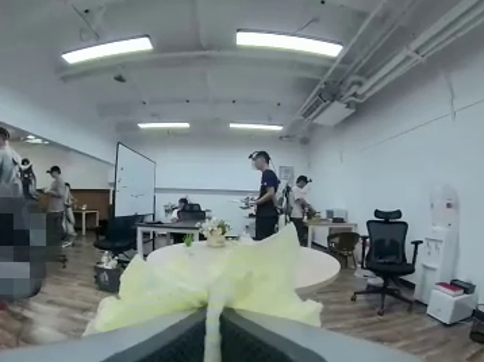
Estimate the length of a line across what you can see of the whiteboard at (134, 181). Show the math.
Real size ≈ 90.4 cm
Opposite edges: (133, 213), (136, 151)
Size in the image = sqrt((136 - 133)^2 + (213 - 151)^2) = 62 px
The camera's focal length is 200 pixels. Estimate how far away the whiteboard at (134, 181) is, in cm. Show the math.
Depth = focal length * real size / size in the image = 200 * 90.4 / 62 = 291.6 cm
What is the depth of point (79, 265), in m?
2.959
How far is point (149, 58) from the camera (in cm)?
306.7
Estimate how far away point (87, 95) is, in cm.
411.8
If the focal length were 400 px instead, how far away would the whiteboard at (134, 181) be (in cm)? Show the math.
Depth = focal length * real size / size in the image = 400 * 90.4 / 62 = 583.2 cm
